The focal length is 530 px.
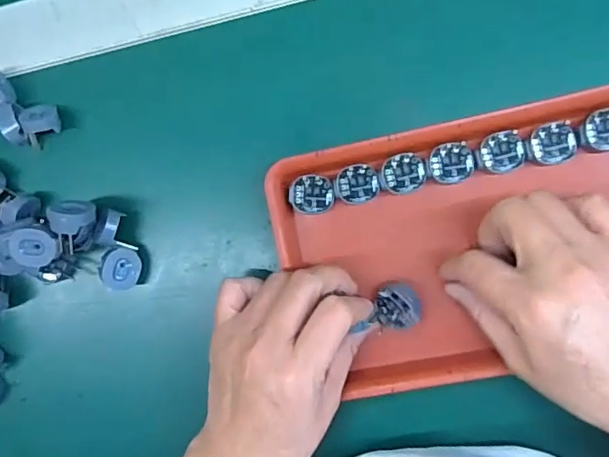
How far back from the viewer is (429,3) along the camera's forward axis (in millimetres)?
481

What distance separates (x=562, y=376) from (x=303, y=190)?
6.98 inches

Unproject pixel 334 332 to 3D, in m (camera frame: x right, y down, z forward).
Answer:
(0.016, 0.056, 0.286)

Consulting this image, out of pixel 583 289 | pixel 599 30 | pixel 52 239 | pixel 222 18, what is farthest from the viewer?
pixel 599 30

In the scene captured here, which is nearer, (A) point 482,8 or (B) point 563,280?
(B) point 563,280

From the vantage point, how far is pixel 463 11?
18.86 inches

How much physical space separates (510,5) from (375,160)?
230mm

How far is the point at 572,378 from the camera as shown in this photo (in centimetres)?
26.8

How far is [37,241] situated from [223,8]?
0.196 m

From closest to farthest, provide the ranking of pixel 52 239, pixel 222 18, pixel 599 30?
pixel 52 239, pixel 222 18, pixel 599 30

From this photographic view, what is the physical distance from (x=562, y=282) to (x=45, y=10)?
1.228ft

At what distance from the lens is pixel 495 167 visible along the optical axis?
1.114 feet

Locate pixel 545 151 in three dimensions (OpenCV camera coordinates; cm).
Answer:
(14.7, -4.7, 33.7)

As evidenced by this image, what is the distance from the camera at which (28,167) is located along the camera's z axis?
0.379 meters

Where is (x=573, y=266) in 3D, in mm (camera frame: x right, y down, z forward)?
(131, 19, 270)

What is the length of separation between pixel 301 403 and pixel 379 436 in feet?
0.323

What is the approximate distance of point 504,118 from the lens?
331 millimetres

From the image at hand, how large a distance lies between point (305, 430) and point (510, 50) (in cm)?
36.7

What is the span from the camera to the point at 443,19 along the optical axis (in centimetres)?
48.5

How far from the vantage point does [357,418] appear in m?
0.348

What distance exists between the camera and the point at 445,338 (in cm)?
34.8

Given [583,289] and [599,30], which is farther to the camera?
[599,30]

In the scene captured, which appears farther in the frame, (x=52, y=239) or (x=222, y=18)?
(x=222, y=18)
